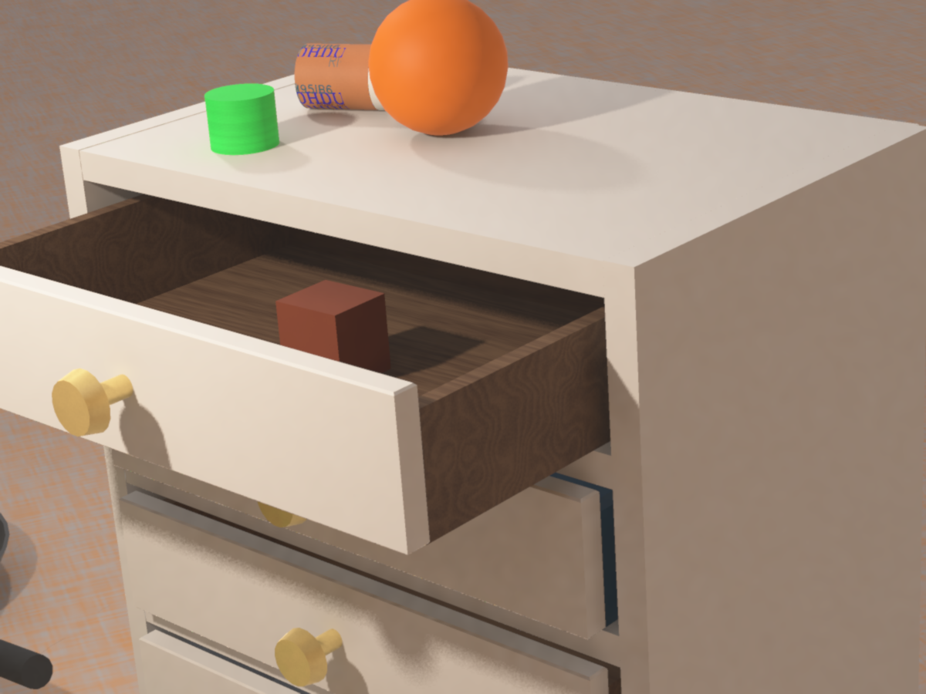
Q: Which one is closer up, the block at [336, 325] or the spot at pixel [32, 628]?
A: It looks like the block at [336, 325] is nearer.
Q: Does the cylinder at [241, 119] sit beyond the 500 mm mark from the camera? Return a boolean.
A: True
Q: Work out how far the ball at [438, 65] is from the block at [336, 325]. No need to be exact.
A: It comes to 140 mm.
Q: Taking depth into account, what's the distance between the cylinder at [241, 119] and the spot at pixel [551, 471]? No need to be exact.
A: I get 262 mm.
